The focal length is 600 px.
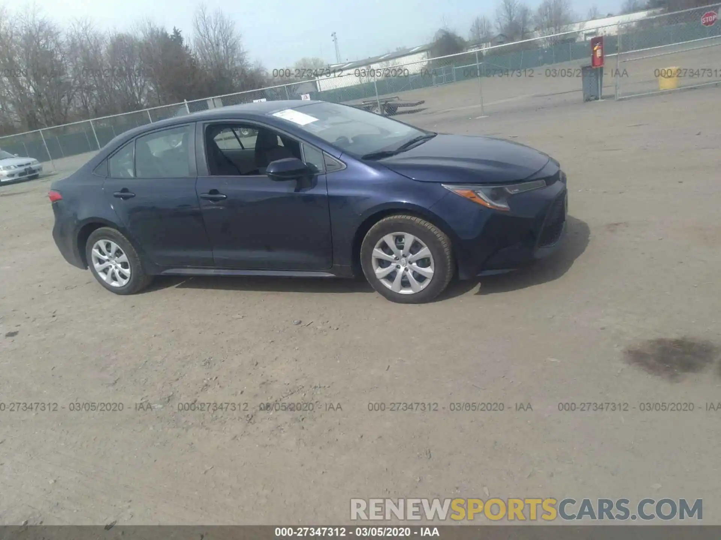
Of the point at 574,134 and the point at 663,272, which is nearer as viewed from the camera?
the point at 663,272

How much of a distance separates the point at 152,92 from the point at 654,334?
53407 mm

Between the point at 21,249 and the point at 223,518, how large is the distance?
7.75 meters

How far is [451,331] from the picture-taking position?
14.2ft

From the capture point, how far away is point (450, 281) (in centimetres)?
481

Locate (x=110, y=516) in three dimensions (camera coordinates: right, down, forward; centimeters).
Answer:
(-128, 127, 310)

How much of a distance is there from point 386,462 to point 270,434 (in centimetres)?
78

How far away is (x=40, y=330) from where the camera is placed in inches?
223

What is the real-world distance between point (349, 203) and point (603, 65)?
15.1 m

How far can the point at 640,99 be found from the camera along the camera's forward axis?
15930mm

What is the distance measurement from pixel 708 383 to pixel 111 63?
55576 mm

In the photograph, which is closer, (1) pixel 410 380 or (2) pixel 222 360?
(1) pixel 410 380

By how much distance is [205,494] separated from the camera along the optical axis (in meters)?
3.13

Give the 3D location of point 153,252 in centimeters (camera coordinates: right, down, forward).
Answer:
(-198, -17, 575)

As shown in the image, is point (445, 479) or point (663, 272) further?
point (663, 272)

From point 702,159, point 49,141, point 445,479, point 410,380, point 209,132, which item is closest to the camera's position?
point 445,479

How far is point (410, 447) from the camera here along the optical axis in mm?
3221

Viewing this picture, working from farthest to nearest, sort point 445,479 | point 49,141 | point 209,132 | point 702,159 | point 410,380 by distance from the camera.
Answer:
1. point 49,141
2. point 702,159
3. point 209,132
4. point 410,380
5. point 445,479

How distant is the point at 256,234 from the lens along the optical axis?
5.15m

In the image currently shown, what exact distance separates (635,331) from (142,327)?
3.99 meters

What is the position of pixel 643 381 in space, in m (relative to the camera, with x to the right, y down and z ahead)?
(1.59, 0.63, 3.39)

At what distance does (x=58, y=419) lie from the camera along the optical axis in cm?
411

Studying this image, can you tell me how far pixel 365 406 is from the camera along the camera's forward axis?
11.9ft
